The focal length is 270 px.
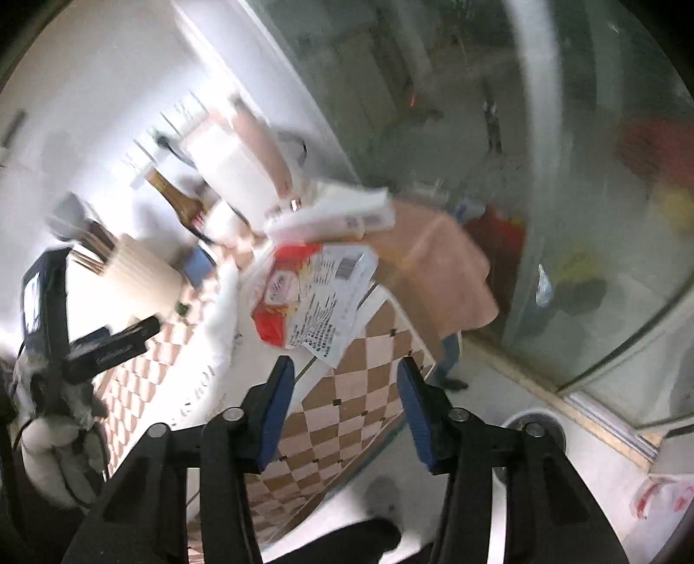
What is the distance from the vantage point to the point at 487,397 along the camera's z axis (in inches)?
35.66

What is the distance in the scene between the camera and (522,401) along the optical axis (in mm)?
837

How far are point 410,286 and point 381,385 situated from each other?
155 millimetres

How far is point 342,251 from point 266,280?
0.149 metres

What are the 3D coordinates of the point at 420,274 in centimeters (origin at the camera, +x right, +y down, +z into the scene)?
(10.8, -3.3, 37.8)

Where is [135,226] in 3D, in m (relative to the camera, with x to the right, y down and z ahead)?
(-0.467, -0.158, 0.443)

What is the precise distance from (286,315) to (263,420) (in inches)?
12.24

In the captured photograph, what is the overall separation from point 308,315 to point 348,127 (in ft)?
1.320

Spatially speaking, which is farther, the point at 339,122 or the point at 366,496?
the point at 366,496

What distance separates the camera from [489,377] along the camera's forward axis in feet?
3.081

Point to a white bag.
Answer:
(663, 495)

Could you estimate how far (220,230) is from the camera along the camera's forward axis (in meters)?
0.532

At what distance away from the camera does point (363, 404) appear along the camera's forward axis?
38.5 cm

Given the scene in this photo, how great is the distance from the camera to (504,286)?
2.023 ft

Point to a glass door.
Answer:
(520, 173)

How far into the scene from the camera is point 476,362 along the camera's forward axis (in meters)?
0.992

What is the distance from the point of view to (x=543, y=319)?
23.04 inches

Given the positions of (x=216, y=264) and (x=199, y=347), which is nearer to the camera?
(x=199, y=347)
